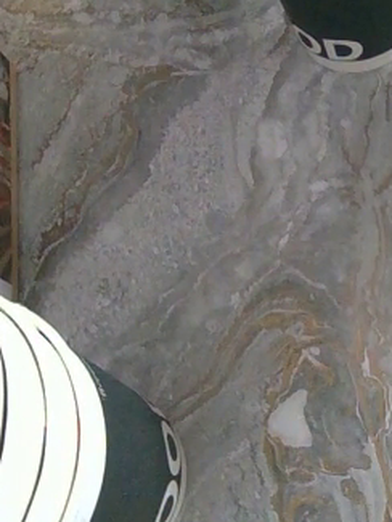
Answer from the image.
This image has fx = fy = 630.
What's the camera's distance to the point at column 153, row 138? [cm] ~33.7 centimeters
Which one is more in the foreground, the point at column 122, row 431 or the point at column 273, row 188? The point at column 122, row 431
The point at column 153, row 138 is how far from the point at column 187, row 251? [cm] ~7.0 centimeters
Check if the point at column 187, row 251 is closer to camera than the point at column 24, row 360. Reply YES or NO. NO
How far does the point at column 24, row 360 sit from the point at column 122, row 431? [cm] ~5.7 centimeters
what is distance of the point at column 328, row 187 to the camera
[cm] ~29.3 centimeters
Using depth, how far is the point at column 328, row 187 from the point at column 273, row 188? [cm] ~2.7 centimeters
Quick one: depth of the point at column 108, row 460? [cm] ~18.9 centimeters
